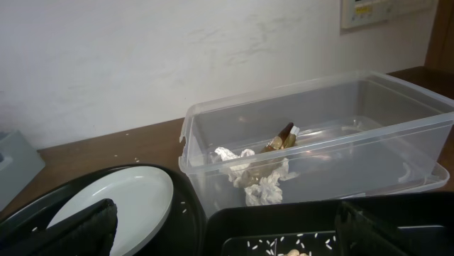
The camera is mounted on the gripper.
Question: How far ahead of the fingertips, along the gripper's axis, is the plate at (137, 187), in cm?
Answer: Around 24.2 cm forward.

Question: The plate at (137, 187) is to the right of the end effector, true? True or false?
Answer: False

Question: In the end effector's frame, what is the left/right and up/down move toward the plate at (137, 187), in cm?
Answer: Shift 15.1 cm left and 18.5 cm down.

